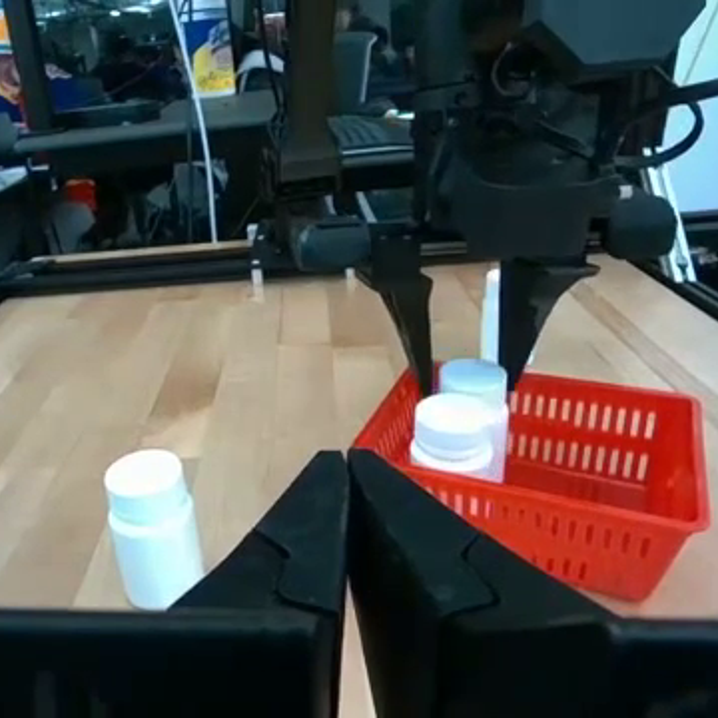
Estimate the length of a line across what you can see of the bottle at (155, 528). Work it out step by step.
True span ~ 3.8 cm
Opposite edges: (112, 539), (193, 520)
Span in the image = sqrt((193 - 112)**2 + (539 - 520)**2) = 83 px
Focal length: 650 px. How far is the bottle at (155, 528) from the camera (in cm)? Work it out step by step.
Distance from the camera = focal length * true span / span in the image = 650 * 3.8 / 83 = 29.8 cm
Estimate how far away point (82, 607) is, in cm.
31.5
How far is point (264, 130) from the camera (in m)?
1.03
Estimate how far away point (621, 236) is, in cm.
31.3
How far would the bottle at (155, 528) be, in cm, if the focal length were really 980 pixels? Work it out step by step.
Distance from the camera = focal length * true span / span in the image = 980 * 3.8 / 83 = 44.9 cm
